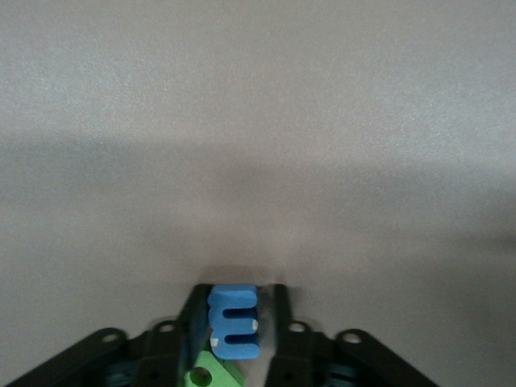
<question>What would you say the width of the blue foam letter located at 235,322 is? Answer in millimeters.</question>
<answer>23 mm</answer>
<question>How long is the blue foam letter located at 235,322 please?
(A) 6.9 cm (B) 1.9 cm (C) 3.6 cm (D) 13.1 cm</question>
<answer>(C) 3.6 cm</answer>
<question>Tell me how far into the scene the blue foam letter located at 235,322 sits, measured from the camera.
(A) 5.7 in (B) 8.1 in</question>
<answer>(A) 5.7 in</answer>
